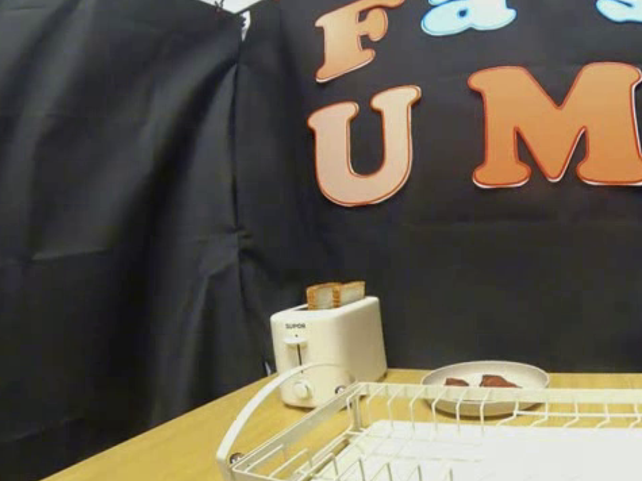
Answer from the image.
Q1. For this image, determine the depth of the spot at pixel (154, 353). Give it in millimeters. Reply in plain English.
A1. About 964 millimetres from the camera.

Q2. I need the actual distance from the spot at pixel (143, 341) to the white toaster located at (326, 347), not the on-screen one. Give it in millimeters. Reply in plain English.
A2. I get 548 millimetres.

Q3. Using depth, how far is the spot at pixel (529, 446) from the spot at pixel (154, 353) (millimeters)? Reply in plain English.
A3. roughly 852 millimetres

